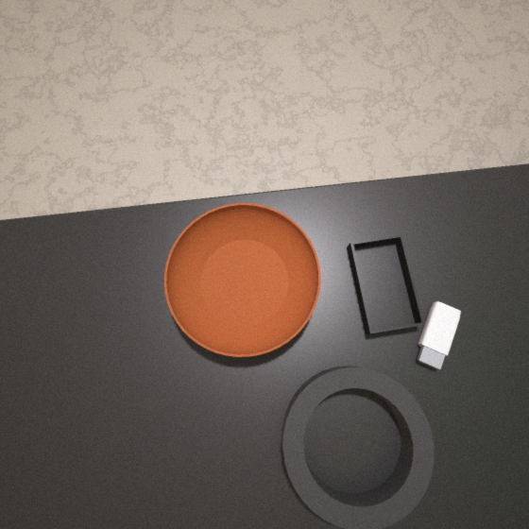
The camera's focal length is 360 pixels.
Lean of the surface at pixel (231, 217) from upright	40°
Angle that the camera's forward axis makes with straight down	13°
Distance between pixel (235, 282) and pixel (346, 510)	7.0 inches
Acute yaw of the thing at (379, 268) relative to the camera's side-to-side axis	81°
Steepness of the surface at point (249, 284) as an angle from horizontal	0°
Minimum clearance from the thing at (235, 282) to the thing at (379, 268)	1.3 inches
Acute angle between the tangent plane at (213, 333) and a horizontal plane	40°
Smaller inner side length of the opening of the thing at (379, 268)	1.5 inches
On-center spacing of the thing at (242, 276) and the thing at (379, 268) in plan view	4.4 inches
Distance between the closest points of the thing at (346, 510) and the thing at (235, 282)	1.3 inches
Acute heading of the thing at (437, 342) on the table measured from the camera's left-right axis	66°
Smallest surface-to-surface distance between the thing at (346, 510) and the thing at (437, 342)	1.0 inches
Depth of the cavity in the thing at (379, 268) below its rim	0.5 inches
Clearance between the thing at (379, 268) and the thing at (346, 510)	1.0 inches
